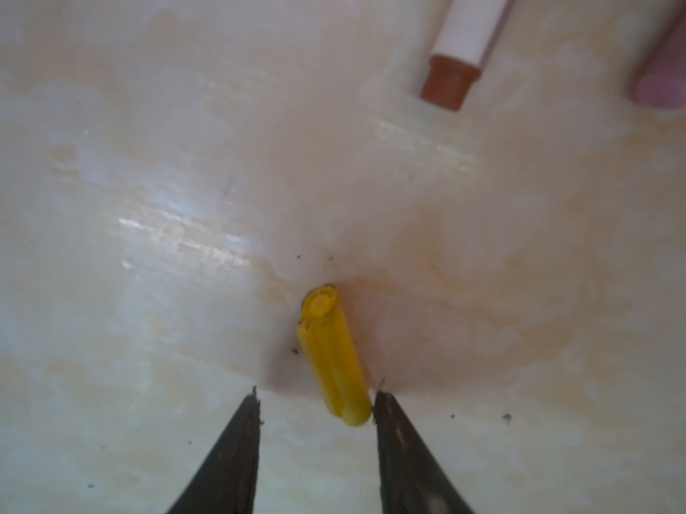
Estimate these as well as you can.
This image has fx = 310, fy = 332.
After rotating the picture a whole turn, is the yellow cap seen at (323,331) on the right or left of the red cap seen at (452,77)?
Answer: left
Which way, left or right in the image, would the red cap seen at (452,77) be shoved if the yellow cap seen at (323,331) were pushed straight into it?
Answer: right
